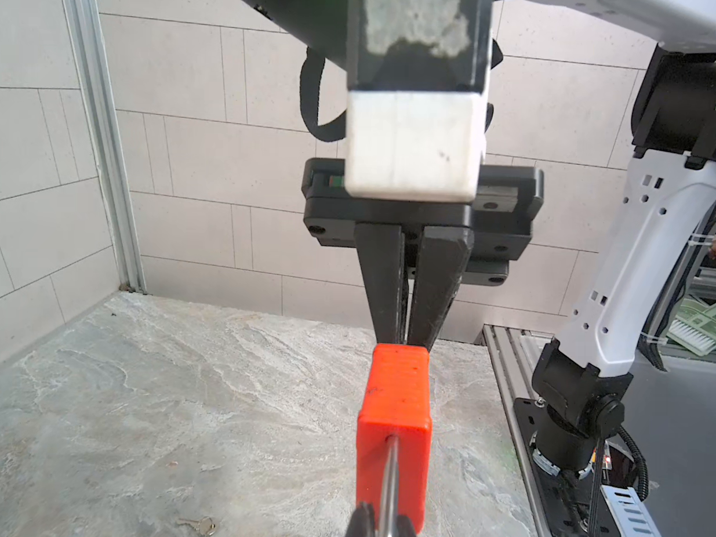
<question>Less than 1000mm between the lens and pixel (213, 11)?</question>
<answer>Yes.</answer>
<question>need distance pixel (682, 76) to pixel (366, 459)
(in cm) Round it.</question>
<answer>Looks like 38cm.</answer>
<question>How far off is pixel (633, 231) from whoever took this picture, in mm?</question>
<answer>The camera is 348mm from pixel (633, 231).</answer>
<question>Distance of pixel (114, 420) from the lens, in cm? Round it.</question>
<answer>Roughly 48cm.</answer>
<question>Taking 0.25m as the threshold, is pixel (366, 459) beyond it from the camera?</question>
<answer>No.</answer>
